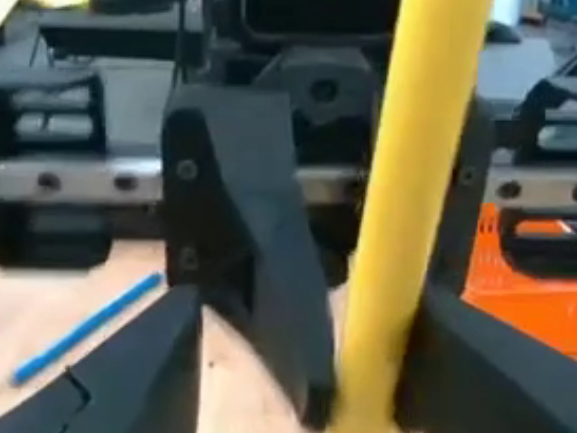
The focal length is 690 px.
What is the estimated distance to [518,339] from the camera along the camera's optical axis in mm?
86

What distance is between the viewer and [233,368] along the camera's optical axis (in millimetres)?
437

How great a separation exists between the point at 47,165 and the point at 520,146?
0.434 feet

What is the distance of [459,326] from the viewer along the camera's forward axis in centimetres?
9.0

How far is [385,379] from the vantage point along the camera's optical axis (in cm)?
10.6

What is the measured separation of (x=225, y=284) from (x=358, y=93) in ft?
0.209

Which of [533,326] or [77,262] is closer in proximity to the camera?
[77,262]

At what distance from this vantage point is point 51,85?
175mm

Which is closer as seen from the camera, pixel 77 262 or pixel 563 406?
pixel 563 406

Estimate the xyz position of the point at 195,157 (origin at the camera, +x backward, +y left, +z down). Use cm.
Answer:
(-16.4, 2.3, -1.4)

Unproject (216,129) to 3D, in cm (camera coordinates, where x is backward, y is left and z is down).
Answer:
(-15.7, 1.7, -2.0)

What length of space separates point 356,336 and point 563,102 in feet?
0.374

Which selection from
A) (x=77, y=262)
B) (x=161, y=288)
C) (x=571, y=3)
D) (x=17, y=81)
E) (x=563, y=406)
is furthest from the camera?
(x=571, y=3)

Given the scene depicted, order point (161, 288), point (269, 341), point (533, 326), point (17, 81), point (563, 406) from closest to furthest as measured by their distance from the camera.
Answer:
point (563, 406) → point (269, 341) → point (17, 81) → point (533, 326) → point (161, 288)

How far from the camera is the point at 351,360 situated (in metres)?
0.106

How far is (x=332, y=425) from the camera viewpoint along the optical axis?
0.114 m

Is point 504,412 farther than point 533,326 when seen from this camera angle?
No

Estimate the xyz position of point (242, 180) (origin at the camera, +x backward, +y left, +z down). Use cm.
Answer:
(-14.9, 1.0, -0.8)

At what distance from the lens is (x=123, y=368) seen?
0.075m

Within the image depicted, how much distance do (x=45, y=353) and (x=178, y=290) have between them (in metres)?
0.368

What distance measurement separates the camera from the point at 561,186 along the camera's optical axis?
19.2 cm

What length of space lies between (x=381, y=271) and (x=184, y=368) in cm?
3.0
